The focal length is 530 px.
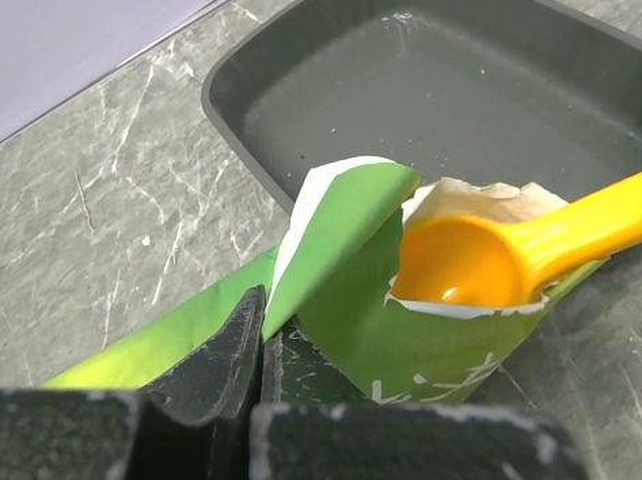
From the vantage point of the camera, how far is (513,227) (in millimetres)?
206

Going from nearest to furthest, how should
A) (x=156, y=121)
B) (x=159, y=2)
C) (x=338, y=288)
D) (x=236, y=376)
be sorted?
(x=236, y=376), (x=338, y=288), (x=156, y=121), (x=159, y=2)

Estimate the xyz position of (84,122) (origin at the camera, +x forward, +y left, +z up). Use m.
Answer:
(0.601, 0.274, 0.136)

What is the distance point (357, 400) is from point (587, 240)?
0.479 ft

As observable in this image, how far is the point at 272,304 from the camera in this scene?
4.72 inches

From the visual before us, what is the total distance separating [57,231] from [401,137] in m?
0.346

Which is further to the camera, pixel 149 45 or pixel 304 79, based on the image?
pixel 149 45

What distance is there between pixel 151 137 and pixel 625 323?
17.92 inches

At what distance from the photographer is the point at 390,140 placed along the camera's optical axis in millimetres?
458

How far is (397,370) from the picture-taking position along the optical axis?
184 mm

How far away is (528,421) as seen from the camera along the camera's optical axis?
0.114 ft

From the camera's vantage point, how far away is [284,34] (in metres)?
0.507

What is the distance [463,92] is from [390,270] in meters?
0.343

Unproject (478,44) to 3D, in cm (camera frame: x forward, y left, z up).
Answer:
(48.5, -14.2, 17.7)

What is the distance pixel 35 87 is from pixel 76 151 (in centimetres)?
13.9

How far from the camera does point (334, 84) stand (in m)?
0.512

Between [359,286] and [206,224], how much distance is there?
33.3cm

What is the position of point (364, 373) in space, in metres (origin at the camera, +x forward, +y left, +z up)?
(0.176, -0.014, -0.044)

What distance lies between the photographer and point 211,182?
495 mm

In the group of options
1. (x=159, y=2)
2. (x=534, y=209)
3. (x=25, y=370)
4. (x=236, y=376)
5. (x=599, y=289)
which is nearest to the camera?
(x=236, y=376)

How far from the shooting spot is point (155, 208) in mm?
497

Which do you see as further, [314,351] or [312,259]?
[312,259]

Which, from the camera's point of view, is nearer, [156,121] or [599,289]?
[599,289]
